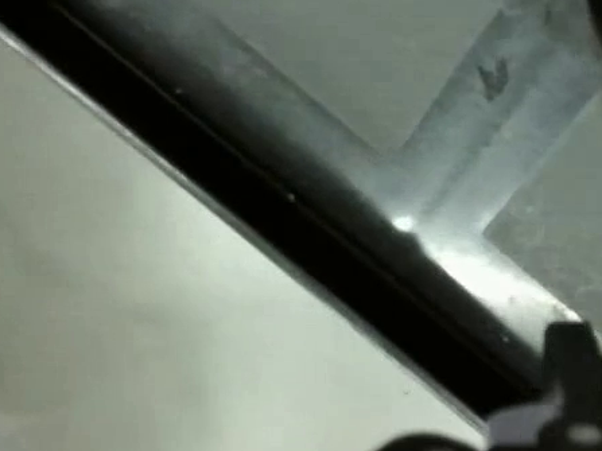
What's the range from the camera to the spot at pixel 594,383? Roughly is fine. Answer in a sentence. Looking through the camera, the spot at pixel 594,383 is about 14 centimetres away.
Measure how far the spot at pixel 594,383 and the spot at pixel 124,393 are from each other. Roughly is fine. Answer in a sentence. Measured in 3D, the distance from the spot at pixel 594,383 to the spot at pixel 124,393 is 154 centimetres.
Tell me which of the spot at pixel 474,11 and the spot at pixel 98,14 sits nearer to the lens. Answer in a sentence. In the depth comparison of the spot at pixel 474,11 and the spot at pixel 98,14, the closer one is the spot at pixel 474,11.
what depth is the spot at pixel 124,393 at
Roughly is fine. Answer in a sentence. From where the picture was taken, the spot at pixel 124,393 is about 162 centimetres away.
